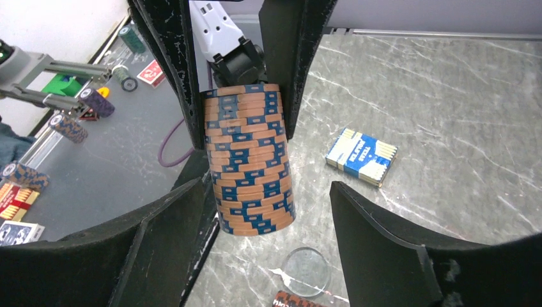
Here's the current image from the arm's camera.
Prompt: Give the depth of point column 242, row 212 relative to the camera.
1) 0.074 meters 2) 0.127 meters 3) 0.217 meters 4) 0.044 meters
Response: 2

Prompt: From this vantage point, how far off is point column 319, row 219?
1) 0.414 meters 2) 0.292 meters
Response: 1

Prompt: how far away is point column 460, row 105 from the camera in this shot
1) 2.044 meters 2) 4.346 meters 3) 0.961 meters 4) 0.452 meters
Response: 4

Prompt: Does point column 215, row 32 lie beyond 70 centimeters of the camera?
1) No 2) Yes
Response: 1

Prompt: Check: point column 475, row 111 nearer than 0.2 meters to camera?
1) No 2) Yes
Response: 1

